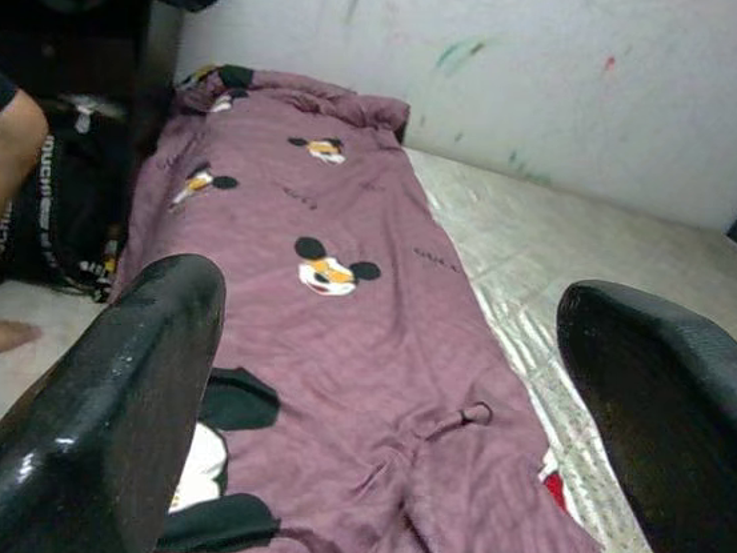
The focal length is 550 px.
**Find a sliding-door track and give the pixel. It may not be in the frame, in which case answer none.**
none

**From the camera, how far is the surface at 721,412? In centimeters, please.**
roughly 6.1 cm

